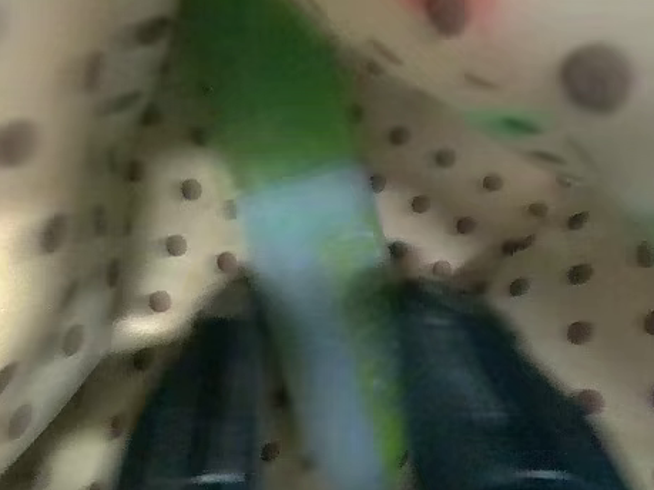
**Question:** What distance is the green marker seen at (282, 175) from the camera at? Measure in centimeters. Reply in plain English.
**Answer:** Relative to the camera, the green marker seen at (282, 175) sits at a depth of 9.1 centimeters.

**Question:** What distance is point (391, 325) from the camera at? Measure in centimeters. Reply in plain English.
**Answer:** Relative to the camera, point (391, 325) sits at a depth of 9.1 centimeters.

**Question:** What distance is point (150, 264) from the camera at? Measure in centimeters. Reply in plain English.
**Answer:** Relative to the camera, point (150, 264) sits at a depth of 10.3 centimeters.

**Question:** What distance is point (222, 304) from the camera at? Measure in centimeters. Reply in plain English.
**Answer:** Relative to the camera, point (222, 304) sits at a depth of 8.6 centimeters.

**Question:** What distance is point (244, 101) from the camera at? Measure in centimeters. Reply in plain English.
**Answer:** Relative to the camera, point (244, 101) sits at a depth of 8.7 centimeters.

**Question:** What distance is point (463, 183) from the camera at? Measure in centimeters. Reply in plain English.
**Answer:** Relative to the camera, point (463, 183) sits at a depth of 10.8 centimeters.

